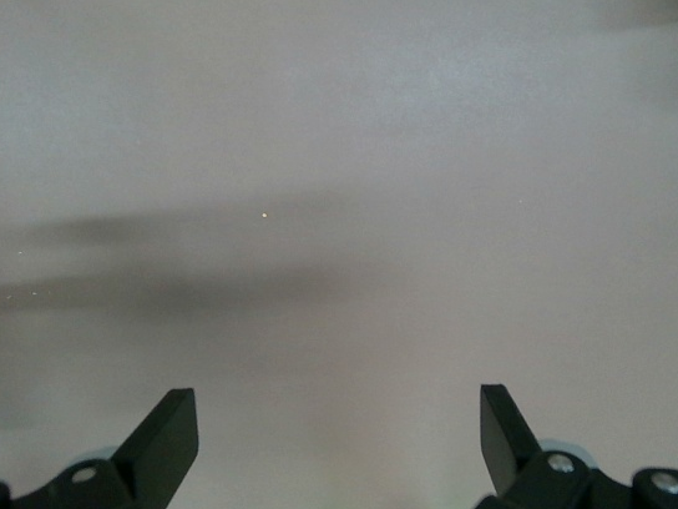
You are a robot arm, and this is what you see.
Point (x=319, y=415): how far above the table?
approximately 0 mm
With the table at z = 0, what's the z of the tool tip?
approximately 424 mm
